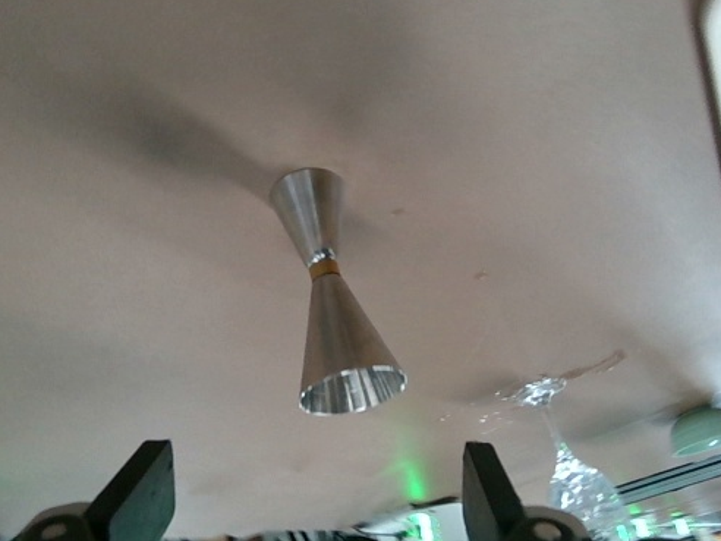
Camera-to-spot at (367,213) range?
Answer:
From the lens, the spot at (367,213) is about 331 mm away.
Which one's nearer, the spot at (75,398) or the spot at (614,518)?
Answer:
Out of the spot at (75,398) and the spot at (614,518), closest to the camera is the spot at (75,398).
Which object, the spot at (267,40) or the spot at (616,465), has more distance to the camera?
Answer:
Between the spot at (267,40) and the spot at (616,465), the greater distance from the camera belongs to the spot at (616,465).
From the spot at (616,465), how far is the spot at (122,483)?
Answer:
The distance of the spot at (616,465) from the spot at (122,483) is about 1423 mm.
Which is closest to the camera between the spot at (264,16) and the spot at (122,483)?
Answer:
Checking the spot at (264,16) against the spot at (122,483), the one with less depth is the spot at (122,483).
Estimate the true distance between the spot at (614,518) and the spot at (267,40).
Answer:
Going straight from the spot at (614,518) to the spot at (267,40) covers 606 mm.
